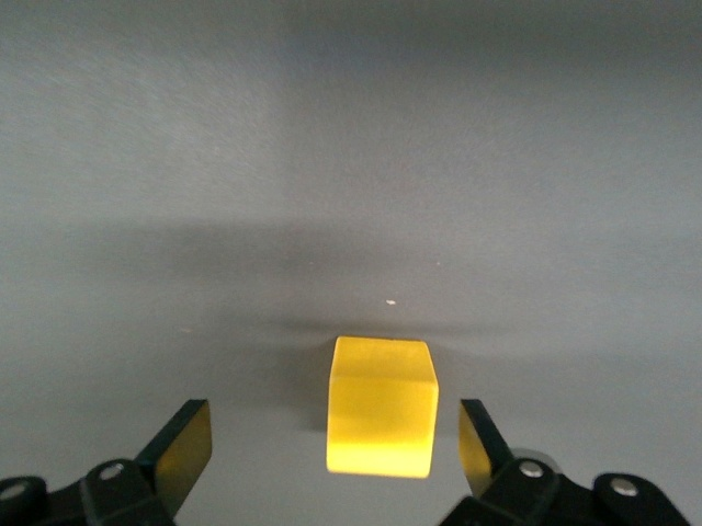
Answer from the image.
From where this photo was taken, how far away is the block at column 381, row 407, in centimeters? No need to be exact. 20
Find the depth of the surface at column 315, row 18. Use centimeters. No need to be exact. 21
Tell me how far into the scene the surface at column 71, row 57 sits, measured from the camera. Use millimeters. 211
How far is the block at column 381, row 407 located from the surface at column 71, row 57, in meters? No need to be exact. 0.23
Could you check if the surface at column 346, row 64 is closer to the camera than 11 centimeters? No
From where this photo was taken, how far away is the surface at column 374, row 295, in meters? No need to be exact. 0.24
